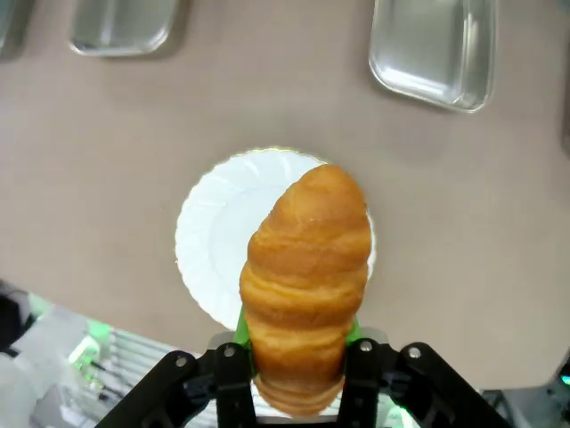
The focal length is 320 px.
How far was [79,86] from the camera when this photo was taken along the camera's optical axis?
0.323 meters

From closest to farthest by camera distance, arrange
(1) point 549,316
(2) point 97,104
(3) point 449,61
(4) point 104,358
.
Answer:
(3) point 449,61, (2) point 97,104, (1) point 549,316, (4) point 104,358

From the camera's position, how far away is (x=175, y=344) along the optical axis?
0.407 m

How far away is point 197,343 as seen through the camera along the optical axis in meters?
0.403

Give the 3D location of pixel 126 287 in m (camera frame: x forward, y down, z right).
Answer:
(0.388, 0.089, -0.213)

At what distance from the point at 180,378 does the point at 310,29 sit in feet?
1.089

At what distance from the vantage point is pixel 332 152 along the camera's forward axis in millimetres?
332

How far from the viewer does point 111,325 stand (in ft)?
1.335

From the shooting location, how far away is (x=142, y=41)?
1.008 feet

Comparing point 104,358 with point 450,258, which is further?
point 104,358

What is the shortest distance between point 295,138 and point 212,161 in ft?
0.305

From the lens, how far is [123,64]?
0.315 metres

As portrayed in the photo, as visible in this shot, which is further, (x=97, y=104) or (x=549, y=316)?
(x=549, y=316)

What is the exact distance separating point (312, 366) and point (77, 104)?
40.2 centimetres

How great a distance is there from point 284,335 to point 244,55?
0.980 ft

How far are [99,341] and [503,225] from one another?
0.750 metres

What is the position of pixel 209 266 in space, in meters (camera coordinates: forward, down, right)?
(0.363, 0.053, -0.088)

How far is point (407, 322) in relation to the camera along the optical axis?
1.242ft

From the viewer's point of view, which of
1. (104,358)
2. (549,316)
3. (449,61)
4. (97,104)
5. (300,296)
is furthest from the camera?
(104,358)

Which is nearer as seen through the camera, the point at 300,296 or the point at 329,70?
the point at 300,296

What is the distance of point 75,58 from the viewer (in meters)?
0.313

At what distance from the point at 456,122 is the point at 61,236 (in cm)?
52.7

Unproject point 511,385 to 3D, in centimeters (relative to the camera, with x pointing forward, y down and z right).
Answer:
(40.4, 28.4, 38.9)
